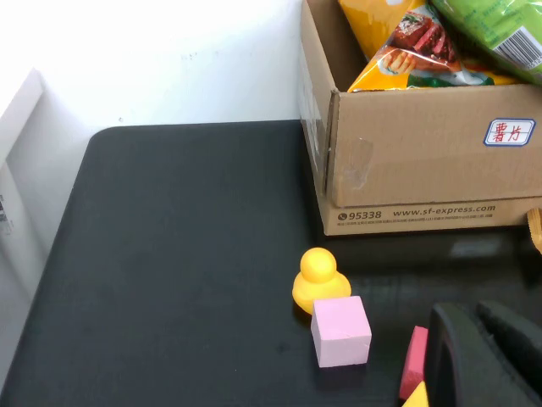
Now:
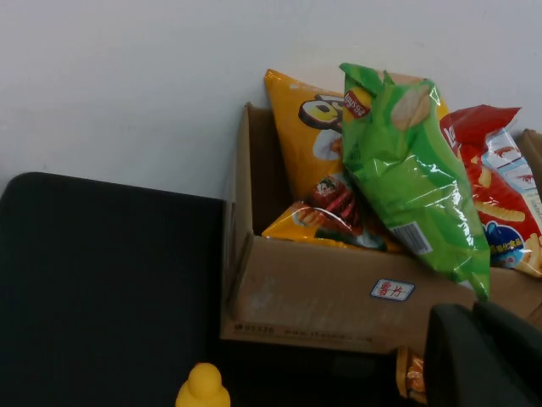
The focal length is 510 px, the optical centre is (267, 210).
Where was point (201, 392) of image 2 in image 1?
[316, 275]
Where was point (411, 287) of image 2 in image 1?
[530, 124]
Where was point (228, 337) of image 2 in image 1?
[333, 231]
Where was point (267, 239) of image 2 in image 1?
[354, 93]
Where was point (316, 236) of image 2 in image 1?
[408, 84]
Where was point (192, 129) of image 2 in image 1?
[253, 43]
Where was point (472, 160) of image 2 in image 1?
out of view
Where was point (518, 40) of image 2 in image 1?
out of view
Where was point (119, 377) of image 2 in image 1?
[230, 281]
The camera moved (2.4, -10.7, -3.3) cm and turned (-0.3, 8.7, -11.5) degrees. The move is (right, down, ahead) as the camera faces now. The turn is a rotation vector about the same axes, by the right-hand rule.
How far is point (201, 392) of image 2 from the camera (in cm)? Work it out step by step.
Match in image 1: (316, 275)
Lens distortion: small
With the camera's turn undone = (316, 275) rotated by (0.3, -8.7, 11.5) degrees = (225, 273)
Parallax in y = 273 - 392 = -119 px
Pixels from centre = 273 - 210 = 63 px
Depth = (focal length × move down - pixels from centre × move ahead) / parallax = (510 × (-10.7) - 63 × (-3.3)) / (-119) = (-5457 - (-207.9)) / (-119) = -5249.1 / (-119) = 44.1 cm
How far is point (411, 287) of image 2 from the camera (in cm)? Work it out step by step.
Match in image 1: (530, 124)
Lens distortion: small
With the camera's turn undone = (530, 124) rotated by (0.3, -8.7, 11.5) degrees = (450, 170)
Parallax in y = 170 - 287 = -117 px
Pixels from centre = 170 - 210 = -40 px
Depth = (focal length × move down - pixels from centre × move ahead) / parallax = (510 × (-10.7) - (-40) × (-3.3)) / (-117) = (-5457 - 132) / (-117) = -5589 / (-117) = 47.8 cm
